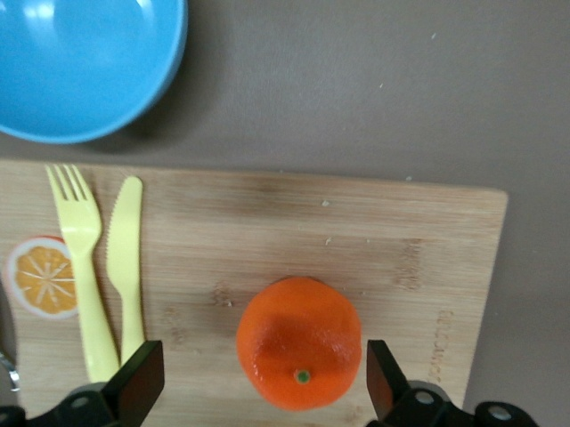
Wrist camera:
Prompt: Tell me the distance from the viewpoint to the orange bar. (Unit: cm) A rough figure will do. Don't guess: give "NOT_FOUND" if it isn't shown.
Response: NOT_FOUND

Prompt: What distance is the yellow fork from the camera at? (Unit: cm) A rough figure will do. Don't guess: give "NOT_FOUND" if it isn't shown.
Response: 22 centimeters.

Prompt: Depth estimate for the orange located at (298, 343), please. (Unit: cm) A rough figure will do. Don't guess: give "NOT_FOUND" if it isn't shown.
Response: 18 centimeters.

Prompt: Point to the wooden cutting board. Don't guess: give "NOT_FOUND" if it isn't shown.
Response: (419, 250)

